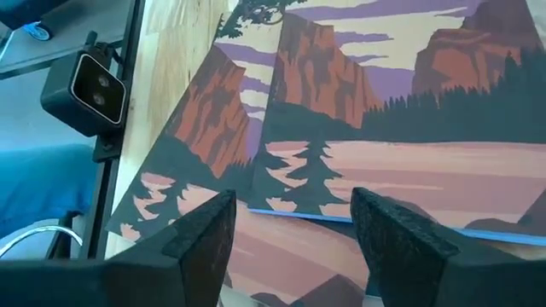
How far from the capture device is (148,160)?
0.644 ft

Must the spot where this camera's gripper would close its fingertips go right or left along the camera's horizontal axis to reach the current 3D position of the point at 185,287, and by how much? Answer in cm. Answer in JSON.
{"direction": "left", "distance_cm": 2.9}

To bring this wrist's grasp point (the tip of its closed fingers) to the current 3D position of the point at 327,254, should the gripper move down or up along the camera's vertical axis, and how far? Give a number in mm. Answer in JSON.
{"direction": "down", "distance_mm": 35}

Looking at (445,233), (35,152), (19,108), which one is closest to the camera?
(445,233)

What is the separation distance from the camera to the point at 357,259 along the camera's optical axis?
0.142 metres

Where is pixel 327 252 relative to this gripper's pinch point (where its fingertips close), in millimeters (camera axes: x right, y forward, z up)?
(18, 37, -34)

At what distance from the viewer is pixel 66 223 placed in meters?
0.841

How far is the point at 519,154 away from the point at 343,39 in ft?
0.436

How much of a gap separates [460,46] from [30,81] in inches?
78.84

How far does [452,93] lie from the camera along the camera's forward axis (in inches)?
6.67

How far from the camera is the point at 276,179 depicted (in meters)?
0.166

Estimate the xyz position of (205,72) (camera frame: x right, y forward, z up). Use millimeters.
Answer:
(-55, 227, 67)

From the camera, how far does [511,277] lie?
44 millimetres

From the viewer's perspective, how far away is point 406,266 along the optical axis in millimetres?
71

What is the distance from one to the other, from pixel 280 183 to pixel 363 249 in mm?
75

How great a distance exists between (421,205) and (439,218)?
0.033 feet

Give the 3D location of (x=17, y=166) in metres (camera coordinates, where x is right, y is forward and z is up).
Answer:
(-0.519, 0.559, -0.027)

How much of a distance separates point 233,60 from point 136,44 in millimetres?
129

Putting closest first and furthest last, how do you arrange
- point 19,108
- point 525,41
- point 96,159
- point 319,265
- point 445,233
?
point 445,233, point 319,265, point 525,41, point 96,159, point 19,108

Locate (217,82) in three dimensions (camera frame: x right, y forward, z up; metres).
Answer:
(-0.044, 0.218, 0.056)

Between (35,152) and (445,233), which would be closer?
(445,233)

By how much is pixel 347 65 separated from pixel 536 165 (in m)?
0.120

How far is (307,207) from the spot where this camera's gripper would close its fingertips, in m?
0.047

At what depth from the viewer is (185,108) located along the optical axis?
0.696 feet

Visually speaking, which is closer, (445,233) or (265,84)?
(445,233)

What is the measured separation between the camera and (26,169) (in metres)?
0.559

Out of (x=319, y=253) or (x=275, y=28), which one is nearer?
(x=319, y=253)
